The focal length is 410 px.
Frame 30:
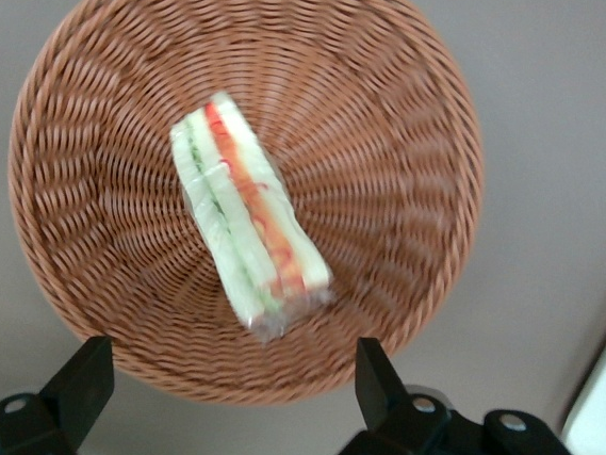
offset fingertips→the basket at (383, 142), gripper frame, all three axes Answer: Right by 9.4 centimeters, then up by 7.9 centimeters, then forward by 13.9 centimeters
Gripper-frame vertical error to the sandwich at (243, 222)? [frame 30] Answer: Up by 3.9 centimeters
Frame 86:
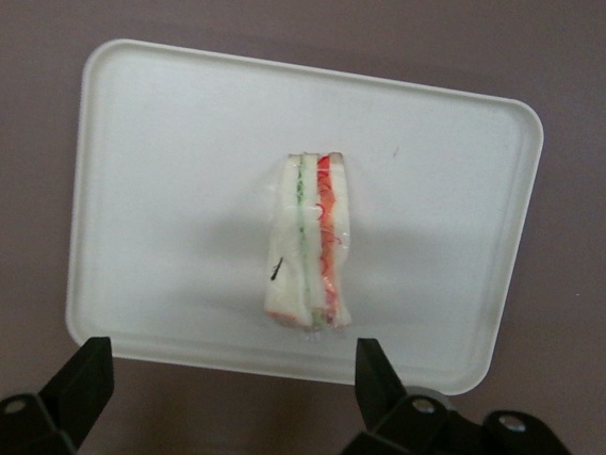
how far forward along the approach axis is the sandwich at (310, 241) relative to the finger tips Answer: 15.8 centimeters
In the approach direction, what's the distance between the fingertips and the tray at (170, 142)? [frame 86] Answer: 19.0 centimeters
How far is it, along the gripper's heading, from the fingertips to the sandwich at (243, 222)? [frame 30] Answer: 5.2 centimeters
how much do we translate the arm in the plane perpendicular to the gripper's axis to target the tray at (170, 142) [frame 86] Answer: Left by 6.6 centimeters, then up by 7.8 centimeters
